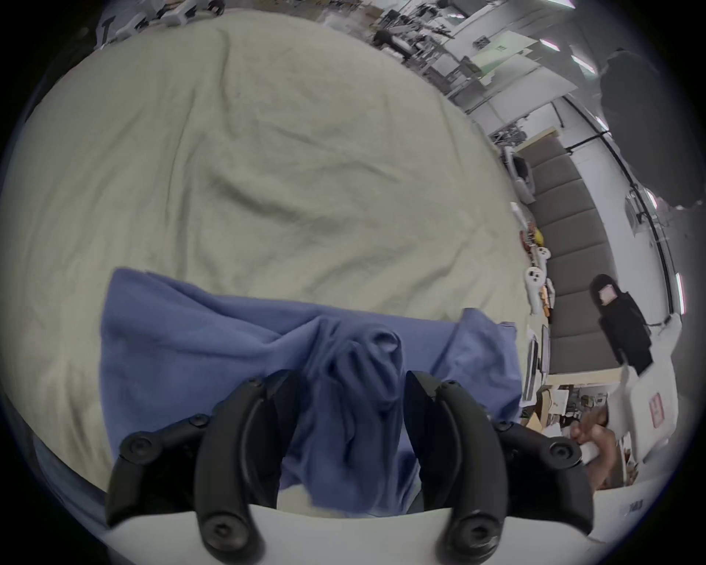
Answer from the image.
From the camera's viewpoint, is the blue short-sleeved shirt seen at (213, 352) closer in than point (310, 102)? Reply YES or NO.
YES
